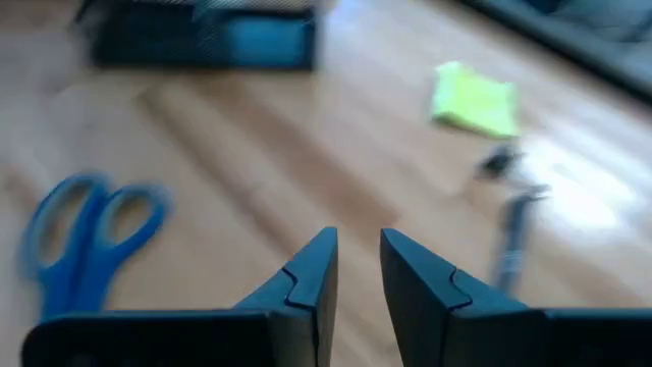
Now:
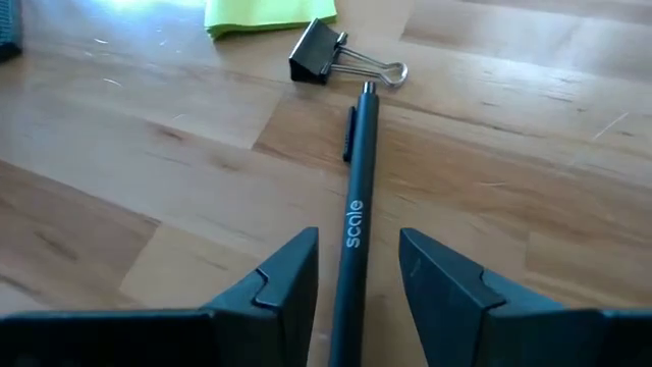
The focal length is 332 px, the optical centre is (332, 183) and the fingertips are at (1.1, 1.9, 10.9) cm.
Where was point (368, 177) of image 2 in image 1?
[521, 242]
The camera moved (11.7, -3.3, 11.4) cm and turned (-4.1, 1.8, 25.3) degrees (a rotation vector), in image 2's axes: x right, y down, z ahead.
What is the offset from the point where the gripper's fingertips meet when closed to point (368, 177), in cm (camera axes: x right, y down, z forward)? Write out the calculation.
Same point in image 1: (521, 242)
Lens distortion: small
Without the rotation = (521, 242) rotated by (4.1, -1.8, -25.3) degrees = (509, 135)
Parallax in x = 509 - 368 = 141 px
Pixels from centre = 509 - 332 = 177 px
Depth = (focal length × move right - pixels from centre × move ahead) / parallax = (332 × 11.7 - 177 × 11.4) / 141 = (3884.4 - 2017.8) / 141 = 1866.6 / 141 = 13.2 cm
Right of the camera = (x - centre x) × depth / focal length = (368 - 332) × 13.2 / 332 = 1.4 cm
Down from the camera = (y - centre y) × depth / focal length = (177 - 183) × 13.2 / 332 = -0.2 cm
Offset = (right, down, depth) - fingertips = (1.4, -0.2, 13.2) - (1.1, 1.9, 10.9) = (0.3, -2.1, 2.3) cm
Between the fingers? no
